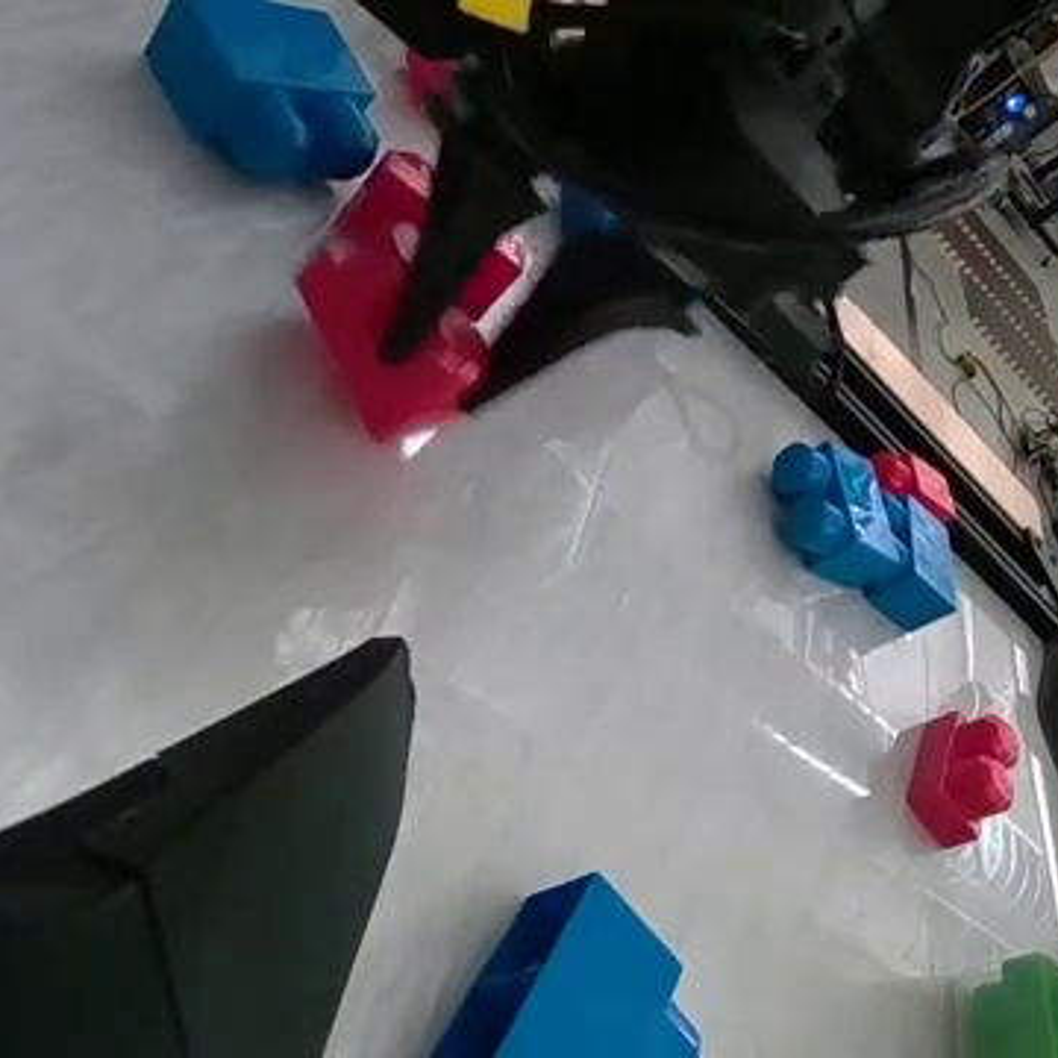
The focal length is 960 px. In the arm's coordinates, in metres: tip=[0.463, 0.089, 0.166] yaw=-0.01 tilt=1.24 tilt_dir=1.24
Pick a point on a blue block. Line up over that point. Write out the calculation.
Blue block: pixel (257, 69)
Spot straight below the gripper: (150, 1016)
Offset right in the picture: about -0.079 m (measured parallel to the ground, though from here the point appears right of the landing spot)
Offset up in the picture: about 0.263 m
Picture right, in the arm's axes = (cos(yaw), sin(yaw)) = (cos(-0.01), sin(-0.01)) = (1.000, -0.010)
Picture up, in the arm's axes = (-sin(yaw), cos(yaw)) = (0.010, 1.000)
Move = offset right * picture right + offset up * picture up = -0.079 * (1.000, -0.010) + 0.263 * (0.010, 1.000) = (-0.076, 0.264) m
Goal = tip + move = (0.463, 0.089) + (-0.076, 0.264) = (0.387, 0.353) m
Distance to move = sqrt((-0.076)^2 + 0.264^2) = 0.275 m
Lined up before the move (within 0.02 m)? 0.275 >= 0.02, so no
